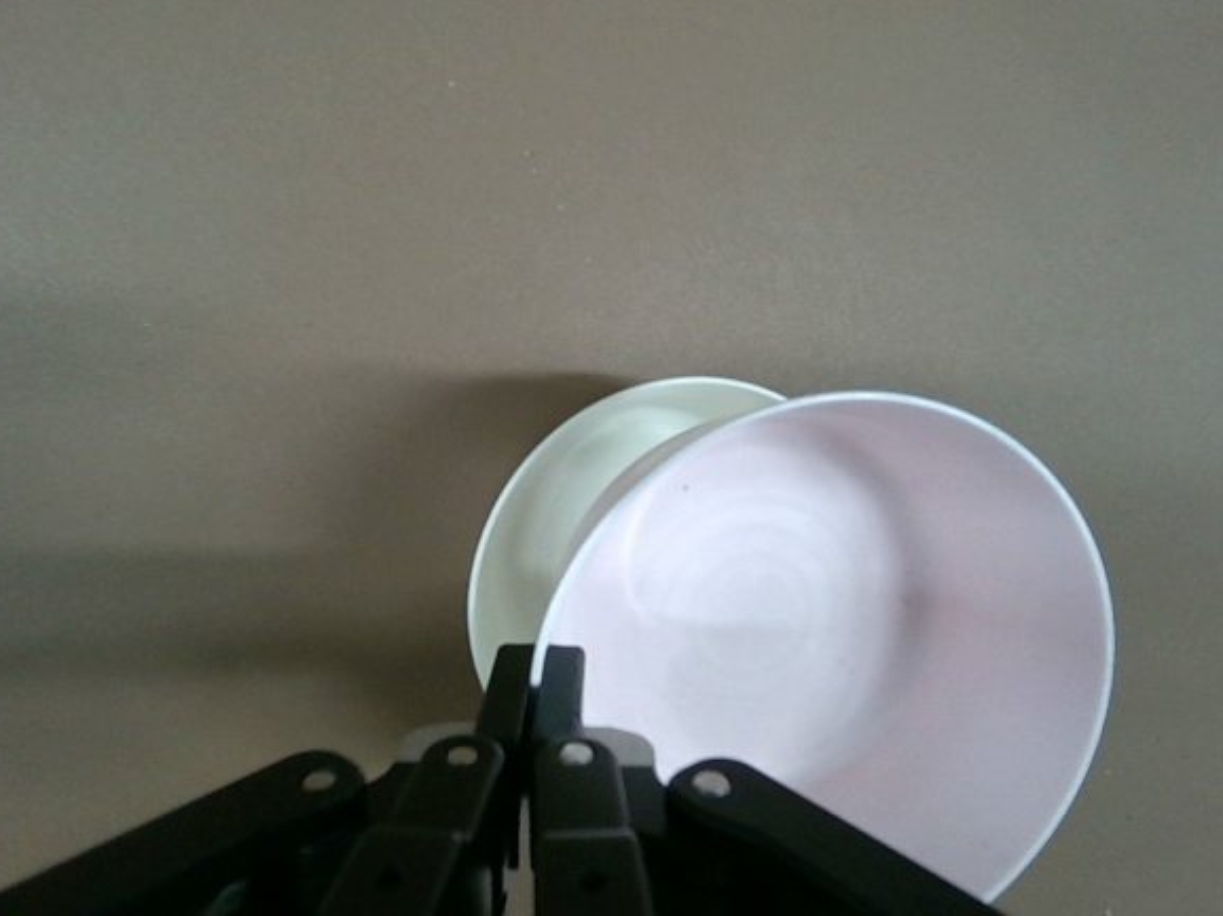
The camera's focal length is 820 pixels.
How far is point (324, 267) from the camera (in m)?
0.221
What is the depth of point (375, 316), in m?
0.226
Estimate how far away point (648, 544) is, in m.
0.189
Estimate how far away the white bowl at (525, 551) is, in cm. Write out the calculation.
Actual size ~ 9.5 cm
Edges: (468, 608), (707, 377)
Apparent size = sqrt((707 - 468)**2 + (608 - 377)**2) = 332 px
Depth = focal length * actual size / apparent size = 820 * 9.5 / 332 = 23.5 cm
